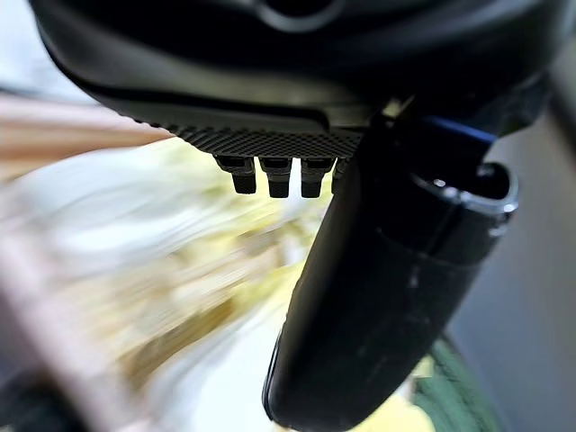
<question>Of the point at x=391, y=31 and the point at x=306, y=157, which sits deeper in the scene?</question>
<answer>the point at x=306, y=157</answer>
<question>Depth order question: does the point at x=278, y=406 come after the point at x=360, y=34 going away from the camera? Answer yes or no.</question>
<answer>yes</answer>
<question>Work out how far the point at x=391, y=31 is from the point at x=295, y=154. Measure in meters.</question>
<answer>0.041 m</answer>
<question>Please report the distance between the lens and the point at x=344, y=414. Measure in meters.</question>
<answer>0.064 m</answer>
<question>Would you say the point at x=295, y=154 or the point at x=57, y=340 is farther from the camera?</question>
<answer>the point at x=57, y=340</answer>
